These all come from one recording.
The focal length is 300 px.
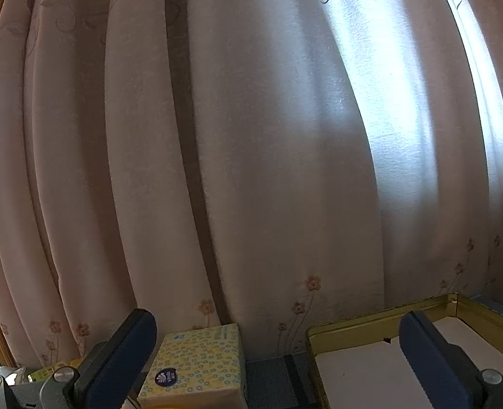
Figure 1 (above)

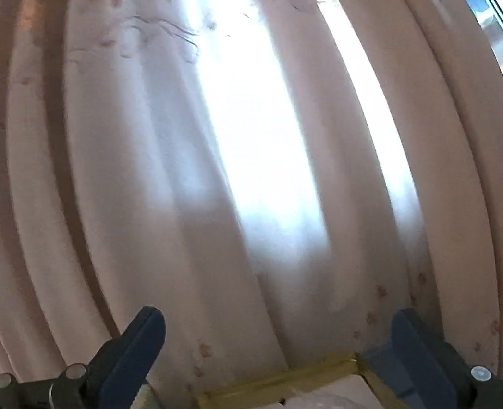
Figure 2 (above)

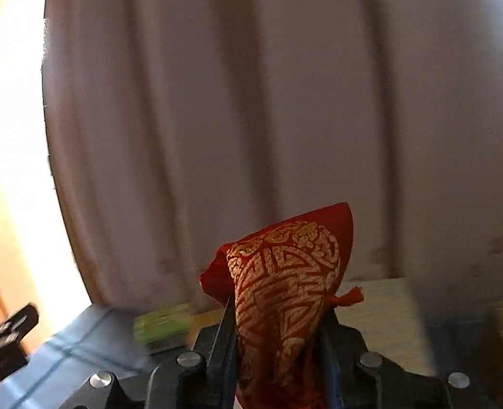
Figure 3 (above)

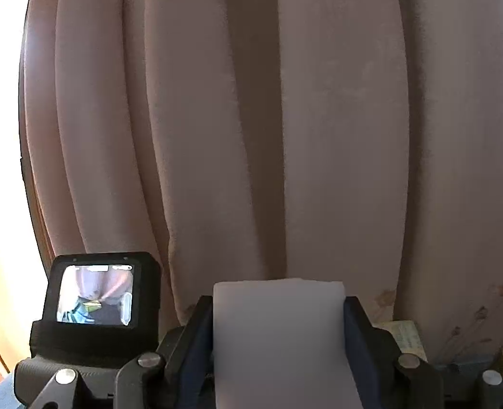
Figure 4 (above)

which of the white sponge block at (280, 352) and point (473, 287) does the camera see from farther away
point (473, 287)

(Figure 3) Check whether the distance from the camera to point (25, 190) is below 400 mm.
no

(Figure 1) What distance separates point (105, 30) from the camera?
292 mm

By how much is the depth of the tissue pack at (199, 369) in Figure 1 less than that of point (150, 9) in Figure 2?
90 mm

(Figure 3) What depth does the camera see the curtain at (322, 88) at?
233 mm

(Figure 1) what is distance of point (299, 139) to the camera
304 mm

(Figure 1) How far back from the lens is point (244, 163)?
309 mm

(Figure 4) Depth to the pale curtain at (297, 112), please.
186 mm

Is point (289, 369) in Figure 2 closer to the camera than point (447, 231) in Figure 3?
no

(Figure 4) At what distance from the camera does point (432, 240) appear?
196 mm

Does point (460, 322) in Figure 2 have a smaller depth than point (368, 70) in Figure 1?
yes

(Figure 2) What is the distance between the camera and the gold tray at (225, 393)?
294 mm

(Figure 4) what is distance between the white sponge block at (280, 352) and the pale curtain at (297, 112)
146 mm

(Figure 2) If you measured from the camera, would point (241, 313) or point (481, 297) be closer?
point (481, 297)

